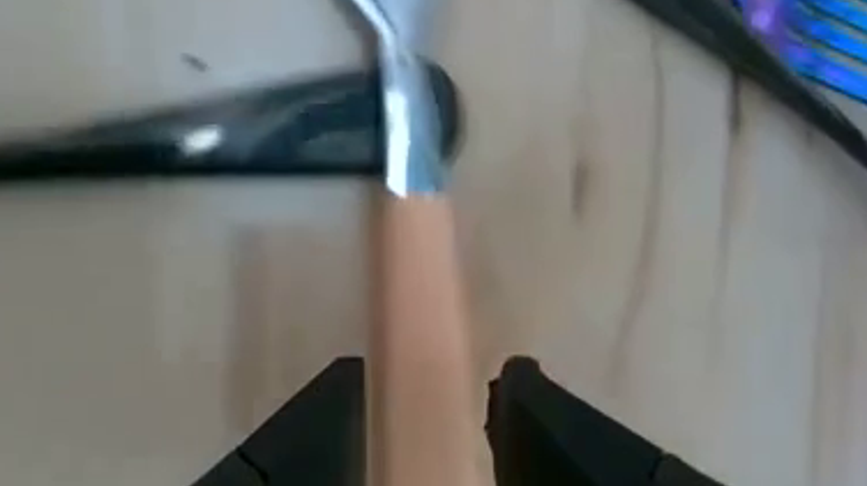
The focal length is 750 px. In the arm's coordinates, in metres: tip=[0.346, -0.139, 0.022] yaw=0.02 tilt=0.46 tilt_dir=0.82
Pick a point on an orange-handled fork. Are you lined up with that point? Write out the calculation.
Orange-handled fork: pixel (406, 284)
Going straight down, the gripper lands at: (374, 366)
Gap right in the image: about 0.005 m
Gap up in the image: about 0.015 m
Image right, in the arm's axes = (cos(yaw), sin(yaw)) = (cos(0.02), sin(0.02)) = (1.000, 0.020)
Image up, in the arm's axes = (-sin(yaw), cos(yaw)) = (-0.020, 1.000)
Move = gap right * image right + gap up * image up = 0.005 * (1.000, 0.020) + 0.015 * (-0.020, 1.000) = (0.005, 0.015) m
New position = tip + move = (0.346, -0.139) + (0.005, 0.015) = (0.351, -0.124) m
Length of the move = sqrt(0.005^2 + 0.015^2) = 0.016 m
Lined up (within 0.02 m)? 0.016 < 0.02, so yes
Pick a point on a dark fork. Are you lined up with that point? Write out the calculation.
Dark fork: pixel (24, 150)
Going straight down, the gripper lands at: (374, 366)
Gap right in the image: about -0.056 m
Gap up in the image: about 0.035 m
Image right, in the arm's axes = (cos(yaw), sin(yaw)) = (cos(0.02), sin(0.02)) = (1.000, 0.020)
Image up, in the arm's axes = (-sin(yaw), cos(yaw)) = (-0.020, 1.000)
Move = gap right * image right + gap up * image up = -0.056 * (1.000, 0.020) + 0.035 * (-0.020, 1.000) = (-0.057, 0.034) m
New position = tip + move = (0.346, -0.139) + (-0.057, 0.034) = (0.289, -0.105) m
Length of the move = sqrt((-0.057)^2 + 0.034^2) = 0.066 m
Lined up (within 0.02 m)? 0.066 >= 0.02, so no
